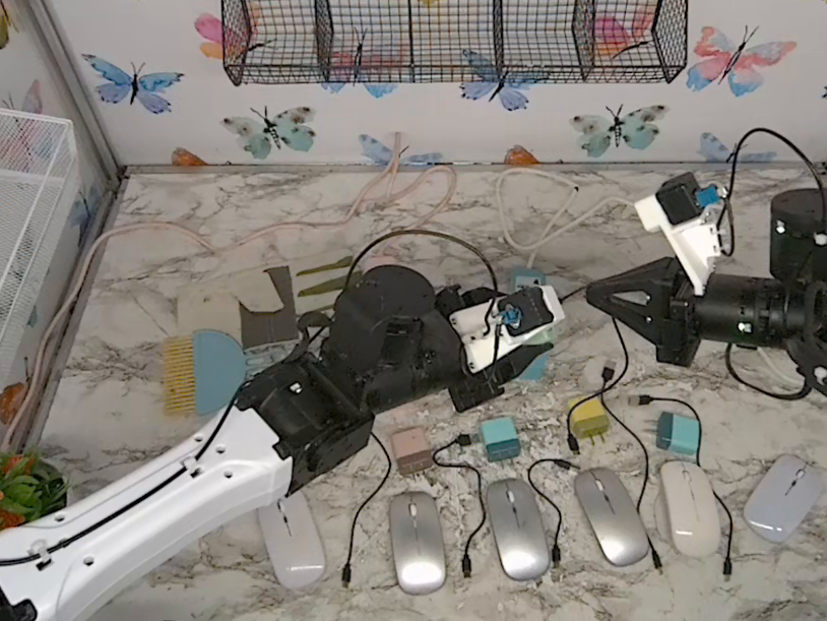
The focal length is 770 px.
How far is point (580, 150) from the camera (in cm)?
125.8
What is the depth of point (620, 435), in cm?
94.4
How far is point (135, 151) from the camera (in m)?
1.253
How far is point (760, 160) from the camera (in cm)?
127.6
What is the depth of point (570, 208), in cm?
117.7
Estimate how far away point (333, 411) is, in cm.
55.3
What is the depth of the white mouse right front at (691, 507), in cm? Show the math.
Edge pixels: (691, 458), (691, 556)
Actual span ≈ 10.8 cm
Span in the image = 556 - 458 = 98 px
Depth = focal length × actual span / span in the image = 770 × 10.8 / 98 = 84.9 cm
